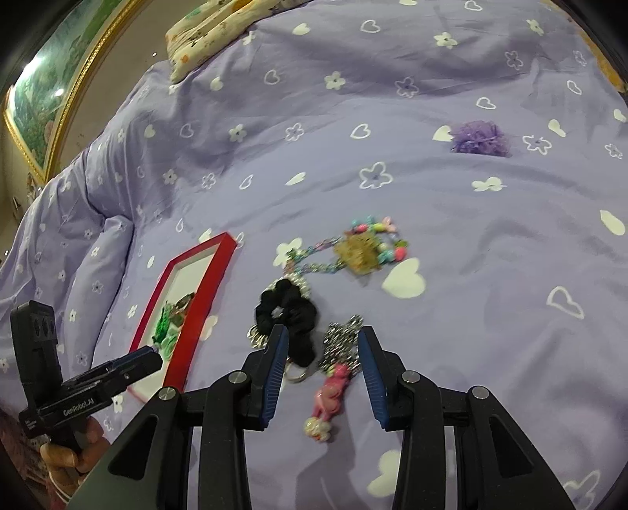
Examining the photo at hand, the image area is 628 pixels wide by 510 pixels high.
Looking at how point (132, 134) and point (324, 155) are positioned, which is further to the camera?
point (132, 134)

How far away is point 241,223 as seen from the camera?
0.403m

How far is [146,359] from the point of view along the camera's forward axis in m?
0.156

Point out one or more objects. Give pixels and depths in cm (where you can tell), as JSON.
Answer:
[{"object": "purple bedspread", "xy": [392, 98], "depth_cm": 35.3}, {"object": "gold-framed painting", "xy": [42, 98]}, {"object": "cream patterned pillow", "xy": [212, 28]}]

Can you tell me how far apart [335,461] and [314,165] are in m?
0.391

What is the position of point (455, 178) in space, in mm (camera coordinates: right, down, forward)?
(149, -99, 221)

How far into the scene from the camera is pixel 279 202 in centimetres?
36.1

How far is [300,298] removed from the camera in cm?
20.3

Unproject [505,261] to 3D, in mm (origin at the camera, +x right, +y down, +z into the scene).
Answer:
(146, -6, 148)

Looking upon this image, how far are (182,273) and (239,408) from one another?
45.6 cm

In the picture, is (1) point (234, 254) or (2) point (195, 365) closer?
(2) point (195, 365)

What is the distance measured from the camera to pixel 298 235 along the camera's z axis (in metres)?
0.299

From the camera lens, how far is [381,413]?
70mm

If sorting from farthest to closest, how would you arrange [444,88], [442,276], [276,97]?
1. [276,97]
2. [444,88]
3. [442,276]

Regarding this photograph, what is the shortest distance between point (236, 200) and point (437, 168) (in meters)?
0.368

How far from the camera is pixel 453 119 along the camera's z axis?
0.927 feet

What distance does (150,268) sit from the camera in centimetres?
53.9

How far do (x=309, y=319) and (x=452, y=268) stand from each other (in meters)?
0.121
